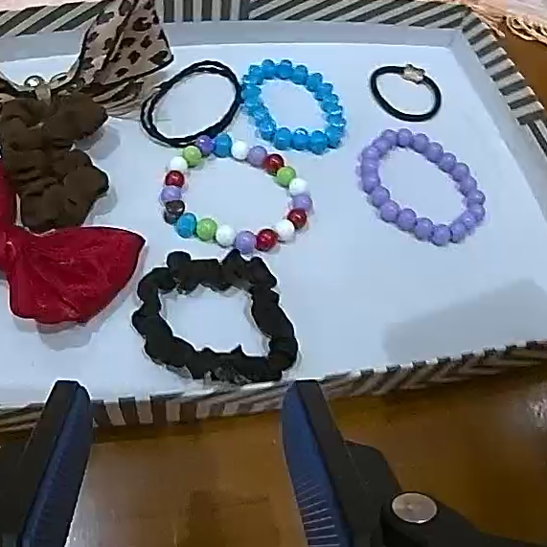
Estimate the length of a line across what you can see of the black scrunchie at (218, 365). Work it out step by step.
True span ≈ 6.2 cm
Opposite edges: (131, 321), (286, 315)
Span in the image = √((286 − 131)² + (321 − 315)²) = 155 px
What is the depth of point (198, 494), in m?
0.21
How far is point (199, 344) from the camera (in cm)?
23.7
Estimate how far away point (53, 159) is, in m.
0.27
